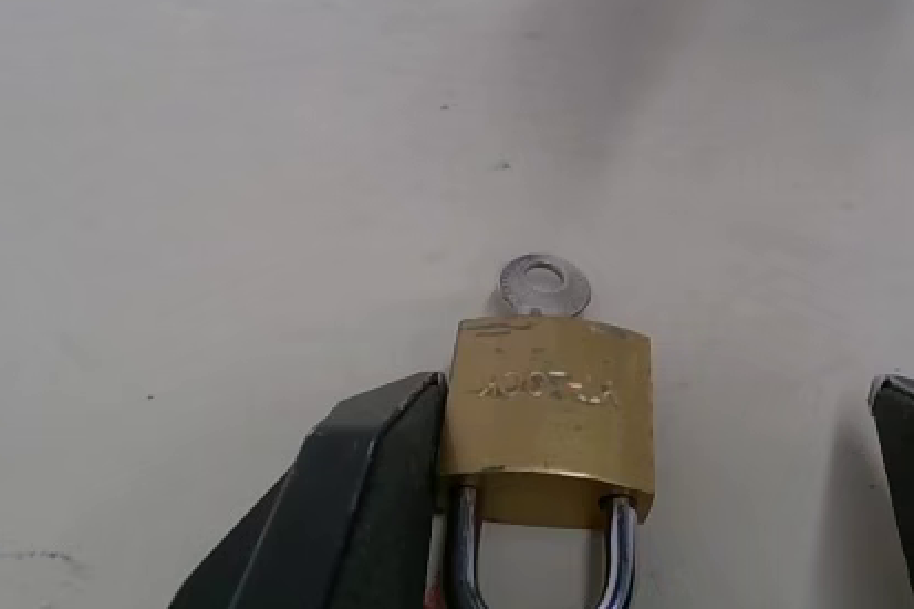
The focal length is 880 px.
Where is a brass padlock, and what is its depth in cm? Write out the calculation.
Position in the image: (545, 446)
Edges: (445, 491), (653, 491)
Apparent span = 653 - 445 = 208 px
Real span ~ 2.2 cm
Depth = focal length * real span / apparent span = 880 * 2.2 / 208 = 9.3 cm
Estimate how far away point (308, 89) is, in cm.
13.2
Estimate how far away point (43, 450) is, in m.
0.092
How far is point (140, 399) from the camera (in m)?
0.097
